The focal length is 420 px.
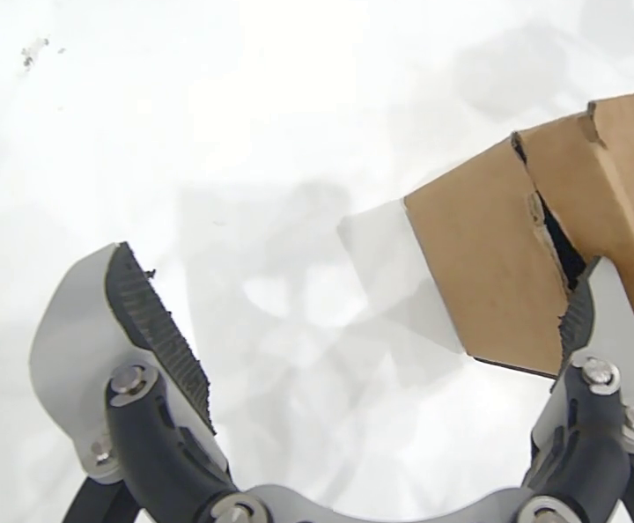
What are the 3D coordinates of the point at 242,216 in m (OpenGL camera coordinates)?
(-0.031, 0.019, -0.185)

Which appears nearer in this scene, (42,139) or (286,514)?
(286,514)

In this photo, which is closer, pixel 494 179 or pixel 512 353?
pixel 494 179

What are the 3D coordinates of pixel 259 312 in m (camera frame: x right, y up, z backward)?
(-0.024, -0.021, -0.182)

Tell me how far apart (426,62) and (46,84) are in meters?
0.166

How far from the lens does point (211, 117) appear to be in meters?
0.186

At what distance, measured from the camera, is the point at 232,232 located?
0.184 m

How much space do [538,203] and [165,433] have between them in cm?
11.3

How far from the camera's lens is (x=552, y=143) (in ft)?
0.361

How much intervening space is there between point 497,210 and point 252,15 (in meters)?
0.143

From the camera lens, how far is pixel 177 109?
0.185 m

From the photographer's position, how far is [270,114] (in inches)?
7.49

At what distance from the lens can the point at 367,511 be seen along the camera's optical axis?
0.595 feet

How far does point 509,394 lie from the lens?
0.195 m

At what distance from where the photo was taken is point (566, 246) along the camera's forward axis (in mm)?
119

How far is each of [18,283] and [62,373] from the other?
4.38 inches

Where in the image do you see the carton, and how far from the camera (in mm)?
[493,269], 150 mm

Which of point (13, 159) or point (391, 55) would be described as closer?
point (13, 159)
